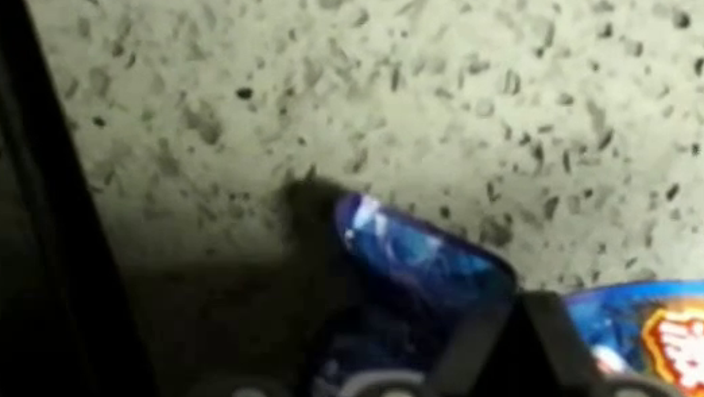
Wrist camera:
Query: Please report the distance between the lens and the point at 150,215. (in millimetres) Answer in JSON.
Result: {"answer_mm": 177}
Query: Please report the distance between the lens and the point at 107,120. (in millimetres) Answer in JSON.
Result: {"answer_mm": 177}
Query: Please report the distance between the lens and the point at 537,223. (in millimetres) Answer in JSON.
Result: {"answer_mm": 178}
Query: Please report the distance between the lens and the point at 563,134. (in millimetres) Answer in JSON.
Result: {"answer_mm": 177}
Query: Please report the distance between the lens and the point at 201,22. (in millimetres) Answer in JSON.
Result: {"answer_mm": 177}
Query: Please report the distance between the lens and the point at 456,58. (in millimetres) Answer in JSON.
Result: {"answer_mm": 177}
